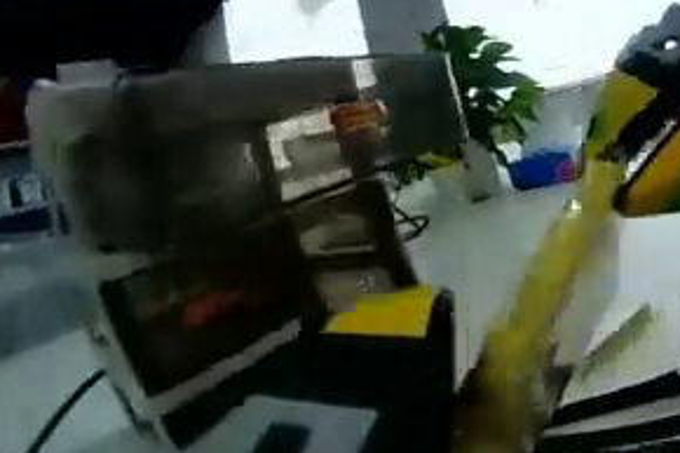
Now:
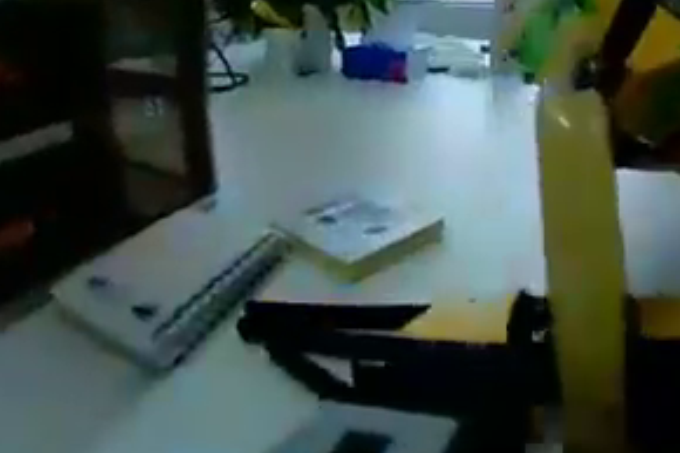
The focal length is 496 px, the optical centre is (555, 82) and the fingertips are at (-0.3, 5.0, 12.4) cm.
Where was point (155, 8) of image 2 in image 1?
[340, 204]
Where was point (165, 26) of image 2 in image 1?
[355, 213]
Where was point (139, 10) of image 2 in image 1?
[325, 209]
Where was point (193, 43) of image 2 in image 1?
[384, 218]
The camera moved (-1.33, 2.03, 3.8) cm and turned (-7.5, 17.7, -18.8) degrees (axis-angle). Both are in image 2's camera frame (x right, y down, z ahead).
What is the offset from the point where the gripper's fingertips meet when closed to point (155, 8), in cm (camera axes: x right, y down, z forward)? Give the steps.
In image 1: (340, 204)
Lens distortion: too large to triangulate
Depth: about 20.9 cm
Right of the camera: about -22.5 cm
Down from the camera: about -4.2 cm
Offset = (right, down, depth) - fingertips = (-22.5, -4.2, 20.9) - (-0.3, 5.0, 12.4) = (-22.2, -9.2, 8.5) cm
Would closing now pinch that exact spot? no
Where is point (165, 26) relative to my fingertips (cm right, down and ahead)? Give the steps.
In image 1: (355, 213)
Lens distortion: too large to triangulate
Depth: about 21.9 cm
Right of the camera: about -22.6 cm
Down from the camera: about -3.2 cm
Offset = (right, down, depth) - fingertips = (-22.6, -3.2, 21.9) - (-0.3, 5.0, 12.4) = (-22.3, -8.2, 9.5) cm
Would closing now pinch that exact spot? no
